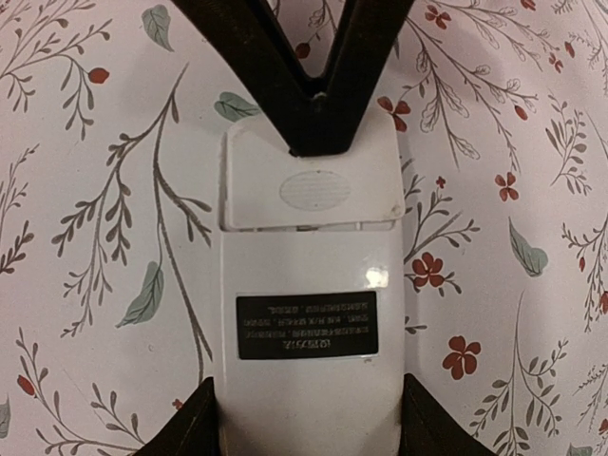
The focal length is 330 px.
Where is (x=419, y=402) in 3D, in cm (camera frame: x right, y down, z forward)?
(3.0, 4.6, 7.3)

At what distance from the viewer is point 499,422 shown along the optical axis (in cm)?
10.1

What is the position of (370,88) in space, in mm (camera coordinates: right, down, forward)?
(15, -33, 71)

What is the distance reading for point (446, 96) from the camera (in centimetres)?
11.4

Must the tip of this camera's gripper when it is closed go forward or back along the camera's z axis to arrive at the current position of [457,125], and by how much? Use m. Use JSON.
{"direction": "forward", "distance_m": 0.020}

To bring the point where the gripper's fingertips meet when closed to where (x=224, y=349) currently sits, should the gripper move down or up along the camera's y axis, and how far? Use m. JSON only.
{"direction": "up", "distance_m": 0.020}

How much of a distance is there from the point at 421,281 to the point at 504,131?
0.07m

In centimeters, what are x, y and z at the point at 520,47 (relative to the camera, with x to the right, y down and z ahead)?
(10.9, -9.1, 12.3)

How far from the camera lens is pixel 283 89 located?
0.07 m

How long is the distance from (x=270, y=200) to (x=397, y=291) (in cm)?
4.2

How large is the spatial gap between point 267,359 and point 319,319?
17mm

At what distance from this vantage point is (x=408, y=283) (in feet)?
0.34

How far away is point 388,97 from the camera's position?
0.368 ft

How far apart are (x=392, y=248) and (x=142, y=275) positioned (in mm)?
80

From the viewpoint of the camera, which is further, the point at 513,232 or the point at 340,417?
the point at 513,232

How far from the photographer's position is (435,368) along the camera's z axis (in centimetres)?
10.2

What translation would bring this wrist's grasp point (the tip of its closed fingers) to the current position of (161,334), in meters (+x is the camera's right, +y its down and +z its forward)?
(-0.049, -0.017, 0.004)

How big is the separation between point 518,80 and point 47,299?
0.727 ft

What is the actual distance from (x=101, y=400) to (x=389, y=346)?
104 millimetres

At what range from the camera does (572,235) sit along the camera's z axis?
113 mm

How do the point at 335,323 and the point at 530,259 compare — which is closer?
the point at 335,323

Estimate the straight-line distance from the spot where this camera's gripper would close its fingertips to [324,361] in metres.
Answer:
0.02

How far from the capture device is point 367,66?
2.60 inches

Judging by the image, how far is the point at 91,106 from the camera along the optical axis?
4.08 inches

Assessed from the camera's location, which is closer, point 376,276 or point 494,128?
point 376,276
